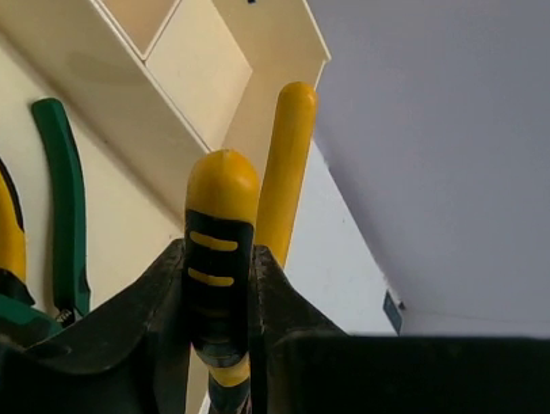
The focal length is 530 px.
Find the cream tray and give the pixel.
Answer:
(224,14)

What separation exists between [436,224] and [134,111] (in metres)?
0.49

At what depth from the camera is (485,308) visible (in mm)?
846

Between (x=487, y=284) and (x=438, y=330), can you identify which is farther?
(x=438, y=330)

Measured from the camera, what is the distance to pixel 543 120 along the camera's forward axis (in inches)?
19.31

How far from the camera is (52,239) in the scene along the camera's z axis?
0.948 ft

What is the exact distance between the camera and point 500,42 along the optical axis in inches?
17.19

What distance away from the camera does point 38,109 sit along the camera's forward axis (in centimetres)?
27.3

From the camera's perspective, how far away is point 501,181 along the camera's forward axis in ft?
1.90

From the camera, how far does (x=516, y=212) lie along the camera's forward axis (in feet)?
2.02

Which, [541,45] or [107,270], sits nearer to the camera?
[107,270]

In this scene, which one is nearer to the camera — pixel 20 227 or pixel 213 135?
pixel 20 227

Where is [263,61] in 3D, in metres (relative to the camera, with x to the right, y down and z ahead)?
(-0.010, -0.125, 0.455)

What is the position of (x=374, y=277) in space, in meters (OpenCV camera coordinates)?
(0.140, 0.100, 0.767)

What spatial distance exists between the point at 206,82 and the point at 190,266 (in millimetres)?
316

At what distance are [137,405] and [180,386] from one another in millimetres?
43

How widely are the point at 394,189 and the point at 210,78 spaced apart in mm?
314

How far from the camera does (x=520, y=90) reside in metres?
0.47
